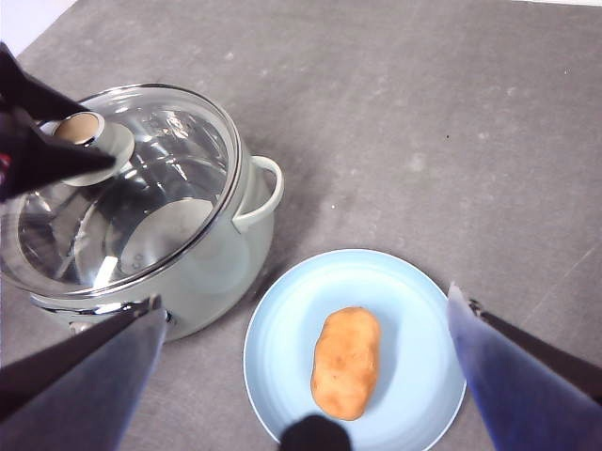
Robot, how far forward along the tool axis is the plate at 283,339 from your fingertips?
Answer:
231 mm.
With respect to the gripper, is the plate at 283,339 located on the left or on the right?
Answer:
Left.
